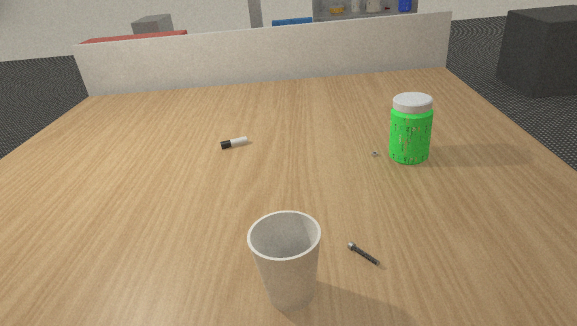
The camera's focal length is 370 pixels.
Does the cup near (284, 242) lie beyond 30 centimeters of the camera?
yep
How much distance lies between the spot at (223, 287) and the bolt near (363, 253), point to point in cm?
15.8 centimeters
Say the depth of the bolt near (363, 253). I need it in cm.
41.4 centimeters
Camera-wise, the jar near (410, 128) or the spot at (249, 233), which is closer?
the spot at (249, 233)
